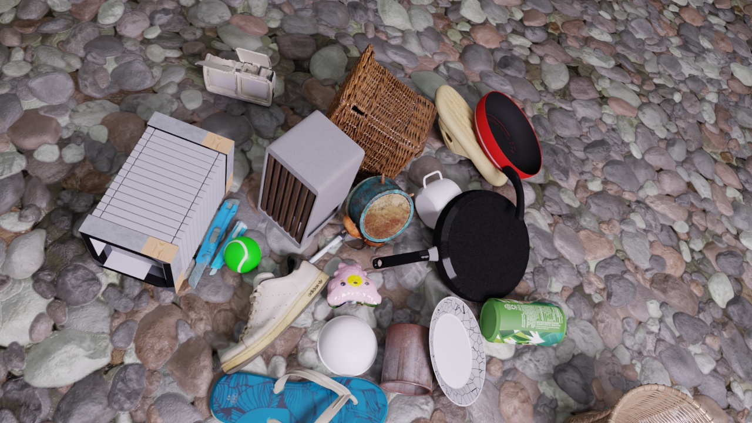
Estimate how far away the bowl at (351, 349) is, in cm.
95.2
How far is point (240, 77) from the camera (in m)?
1.040
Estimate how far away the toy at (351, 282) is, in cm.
99.7
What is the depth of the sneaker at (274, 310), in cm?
91.6
